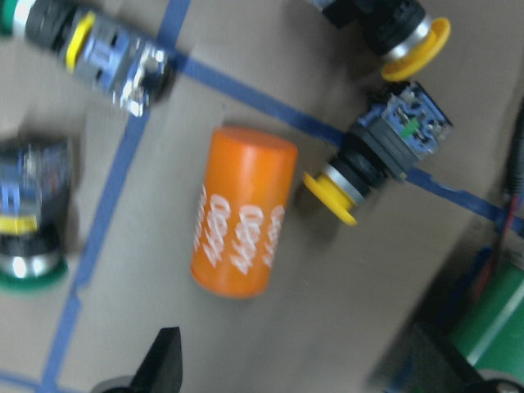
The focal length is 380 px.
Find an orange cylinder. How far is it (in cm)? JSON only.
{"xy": [251, 163], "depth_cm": 18.3}
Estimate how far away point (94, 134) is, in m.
0.215
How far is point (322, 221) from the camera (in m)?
0.245
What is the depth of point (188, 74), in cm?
20.8
